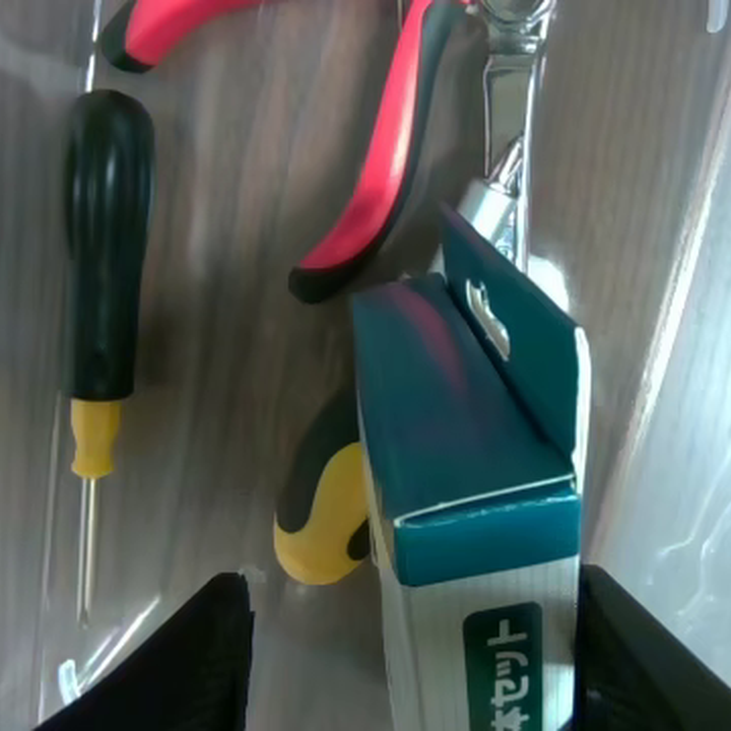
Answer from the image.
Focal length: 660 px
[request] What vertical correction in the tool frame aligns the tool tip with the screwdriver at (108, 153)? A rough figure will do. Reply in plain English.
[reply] Just 49 mm up.
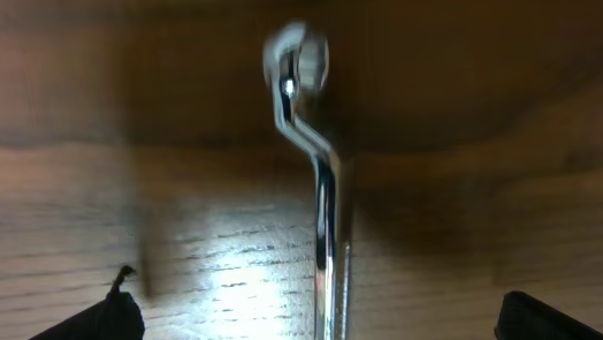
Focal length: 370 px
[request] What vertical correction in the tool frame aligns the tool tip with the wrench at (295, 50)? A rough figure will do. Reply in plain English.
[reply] Just 64 mm up.
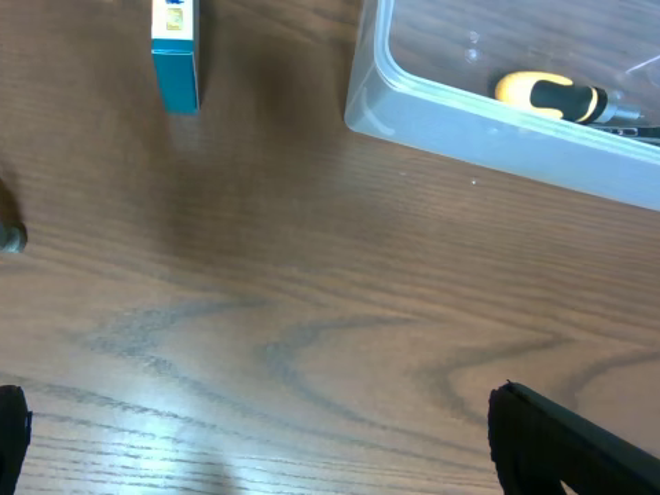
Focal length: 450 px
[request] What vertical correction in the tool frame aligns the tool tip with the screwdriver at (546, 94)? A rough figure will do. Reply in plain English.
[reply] Just 35 mm up.
